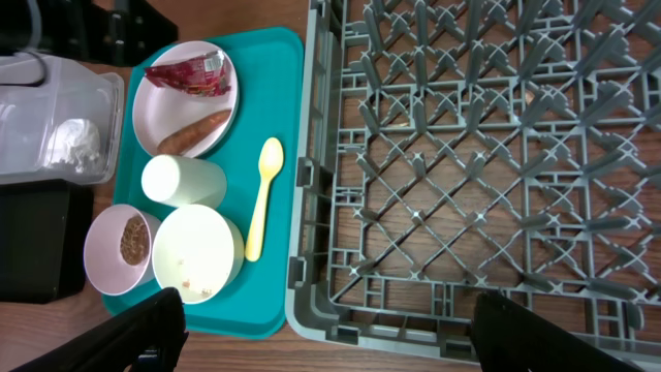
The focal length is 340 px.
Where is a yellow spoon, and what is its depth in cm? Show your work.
Location: (272, 158)
Edges: (254, 260), (274, 139)
Apparent size = √((274 − 254)² + (260 − 139)²) = 123 px
Actual size ≈ 15.8 cm
Distance = focal length × actual size ÷ apparent size = 340 × 15.8 ÷ 123 = 43.7 cm
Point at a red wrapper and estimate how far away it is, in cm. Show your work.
Location: (196, 76)
Edges: (162, 86), (225, 71)
Apparent size = √((225 − 162)² + (86 − 71)²) = 65 px
Actual size ≈ 8.9 cm
Distance = focal length × actual size ÷ apparent size = 340 × 8.9 ÷ 65 = 46.6 cm
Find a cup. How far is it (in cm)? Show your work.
Location: (184, 181)
Edges: (142, 176), (226, 188)
Apparent size = √((226 − 142)² + (188 − 176)²) = 85 px
Actual size ≈ 10.2 cm
Distance = focal length × actual size ÷ apparent size = 340 × 10.2 ÷ 85 = 40.8 cm
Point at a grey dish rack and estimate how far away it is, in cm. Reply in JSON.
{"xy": [514, 76], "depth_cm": 35.8}
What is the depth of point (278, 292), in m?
0.41
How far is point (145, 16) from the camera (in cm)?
31.2
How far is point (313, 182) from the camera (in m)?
0.35
